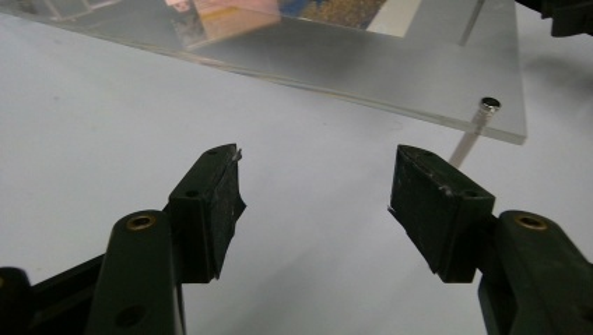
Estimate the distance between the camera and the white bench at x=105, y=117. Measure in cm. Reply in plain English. 17.8cm or so.
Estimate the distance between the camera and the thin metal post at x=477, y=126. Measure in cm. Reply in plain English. 13.1cm or so.
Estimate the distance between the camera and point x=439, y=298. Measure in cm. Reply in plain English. 14.3cm or so.
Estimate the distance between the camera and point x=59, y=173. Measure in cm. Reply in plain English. 15.0cm or so.
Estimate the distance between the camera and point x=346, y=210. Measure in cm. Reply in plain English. 16.4cm or so.
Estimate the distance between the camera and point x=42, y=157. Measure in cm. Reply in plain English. 15.5cm or so.
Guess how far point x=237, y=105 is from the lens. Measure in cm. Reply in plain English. Its depth is about 20.1cm.
